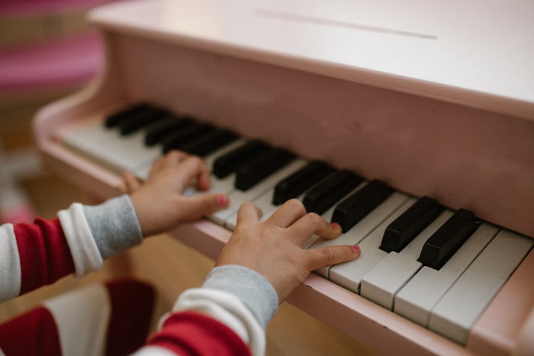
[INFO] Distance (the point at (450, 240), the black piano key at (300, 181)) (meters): 0.141
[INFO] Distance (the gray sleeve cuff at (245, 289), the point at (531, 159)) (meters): 0.220
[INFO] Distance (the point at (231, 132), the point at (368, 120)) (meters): 0.172
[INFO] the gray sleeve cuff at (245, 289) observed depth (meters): 0.538
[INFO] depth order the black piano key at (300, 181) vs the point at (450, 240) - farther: black piano key at (300, 181)
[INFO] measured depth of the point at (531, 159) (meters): 0.566
